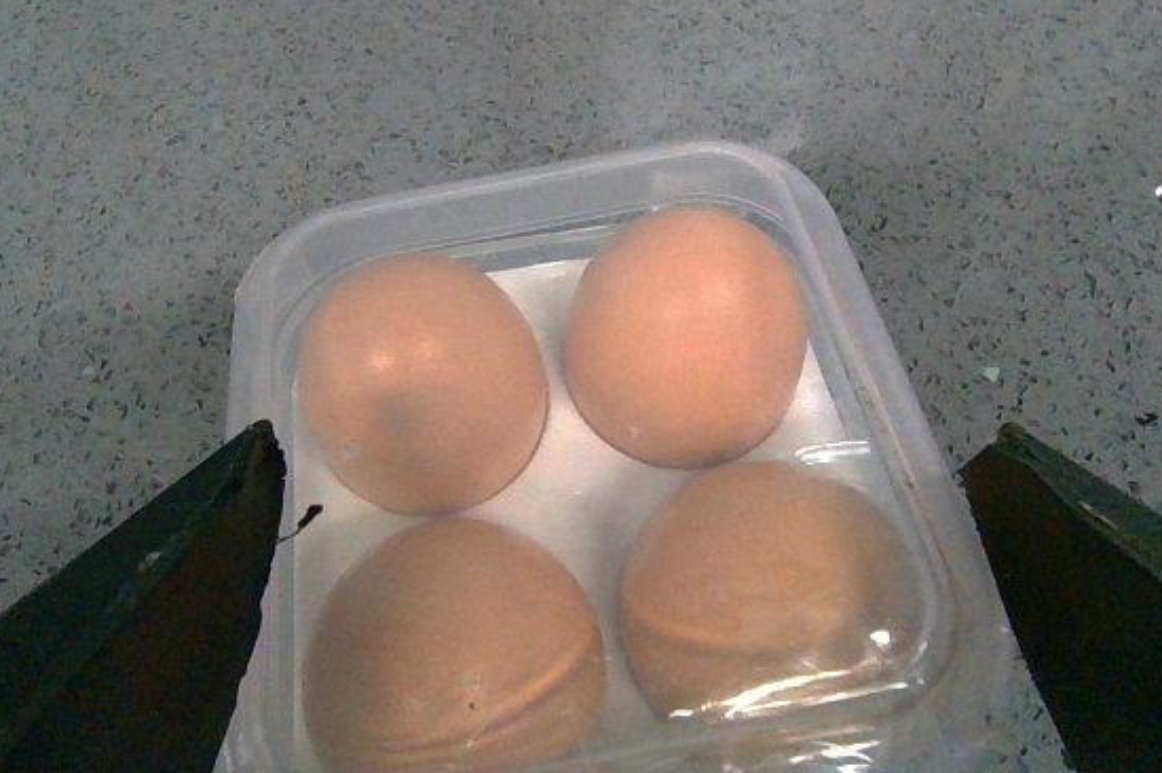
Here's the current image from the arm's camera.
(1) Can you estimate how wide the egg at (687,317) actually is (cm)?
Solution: about 3.8 cm
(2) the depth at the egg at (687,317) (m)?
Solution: about 0.130 m
